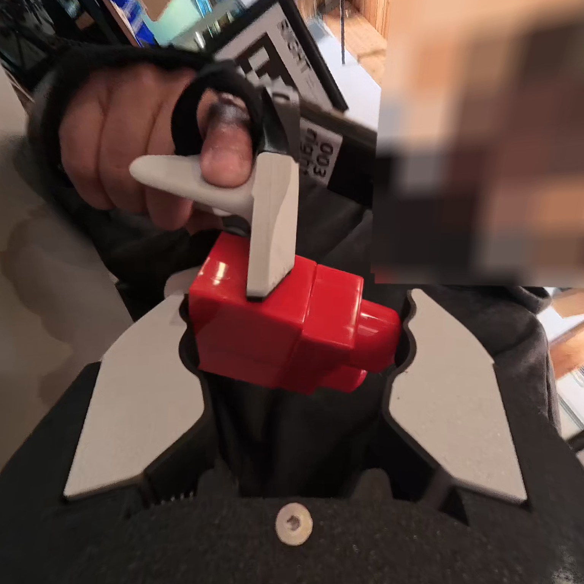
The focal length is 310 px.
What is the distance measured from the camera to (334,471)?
0.337 meters

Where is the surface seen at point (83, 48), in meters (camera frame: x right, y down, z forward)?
(-0.090, -0.105, 0.143)

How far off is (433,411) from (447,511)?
20 mm

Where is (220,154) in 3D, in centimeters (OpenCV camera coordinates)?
(-2.4, -4.6, 10.9)

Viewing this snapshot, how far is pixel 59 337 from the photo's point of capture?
7.01 inches

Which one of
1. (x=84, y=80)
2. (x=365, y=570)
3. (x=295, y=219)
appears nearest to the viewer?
(x=365, y=570)

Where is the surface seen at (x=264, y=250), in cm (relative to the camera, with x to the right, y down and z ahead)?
(-0.8, -1.2, 9.6)

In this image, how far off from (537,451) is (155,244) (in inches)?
12.26

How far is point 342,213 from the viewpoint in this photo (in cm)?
45.4

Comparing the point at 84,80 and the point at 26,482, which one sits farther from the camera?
the point at 84,80

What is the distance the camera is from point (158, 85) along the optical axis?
0.492 ft

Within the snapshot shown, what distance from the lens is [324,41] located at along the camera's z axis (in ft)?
13.472

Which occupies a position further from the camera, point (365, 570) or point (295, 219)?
point (295, 219)

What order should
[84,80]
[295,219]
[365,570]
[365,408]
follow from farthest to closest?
1. [365,408]
2. [84,80]
3. [295,219]
4. [365,570]

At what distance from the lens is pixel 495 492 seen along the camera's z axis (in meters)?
0.054

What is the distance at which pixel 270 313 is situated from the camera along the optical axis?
102mm

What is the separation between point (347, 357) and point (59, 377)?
0.153m

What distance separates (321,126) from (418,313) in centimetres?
14.4

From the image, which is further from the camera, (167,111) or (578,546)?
(167,111)

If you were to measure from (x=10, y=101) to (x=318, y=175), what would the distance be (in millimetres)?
319

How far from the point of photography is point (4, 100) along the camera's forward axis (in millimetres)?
301

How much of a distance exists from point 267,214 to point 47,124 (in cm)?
13.0

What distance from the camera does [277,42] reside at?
62.5cm
